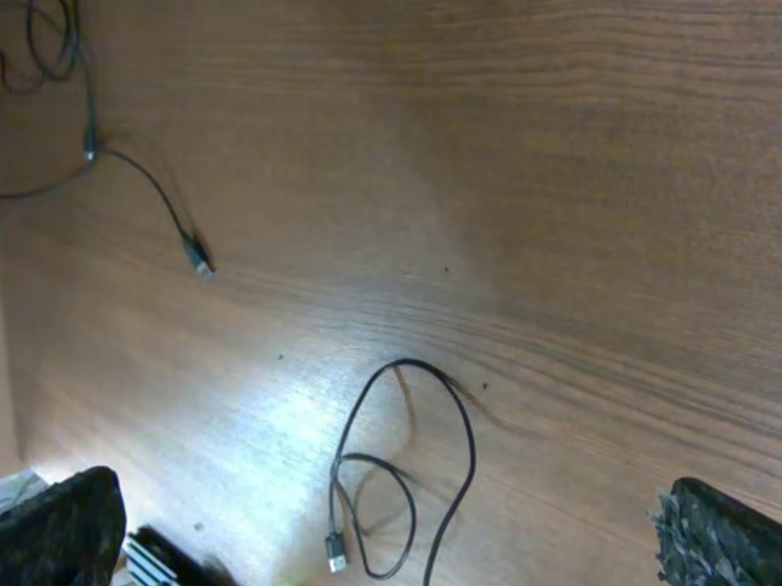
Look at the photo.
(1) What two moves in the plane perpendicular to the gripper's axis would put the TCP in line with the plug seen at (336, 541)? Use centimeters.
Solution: 5.2 cm to the left; 30.0 cm down
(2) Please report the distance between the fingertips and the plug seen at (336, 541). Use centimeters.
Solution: roughly 40.1 cm
